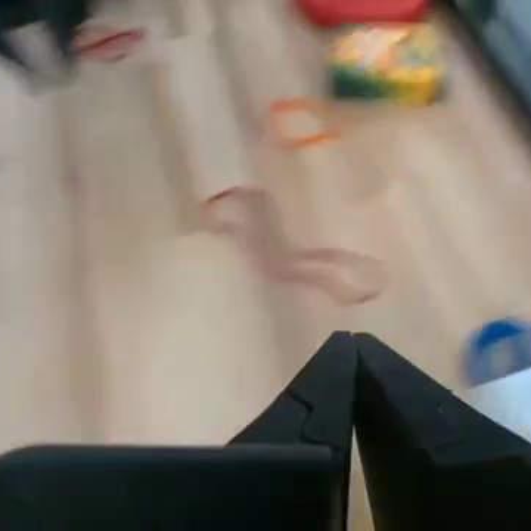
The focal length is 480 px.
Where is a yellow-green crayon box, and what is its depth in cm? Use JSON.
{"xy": [387, 61], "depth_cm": 42.6}
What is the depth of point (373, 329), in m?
0.328
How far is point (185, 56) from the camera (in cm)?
45.6
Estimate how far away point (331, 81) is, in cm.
43.0
